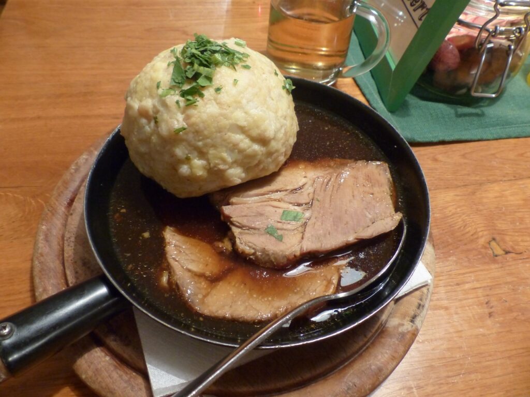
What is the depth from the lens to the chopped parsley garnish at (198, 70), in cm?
29.5
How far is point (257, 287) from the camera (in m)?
0.301
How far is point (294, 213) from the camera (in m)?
0.330
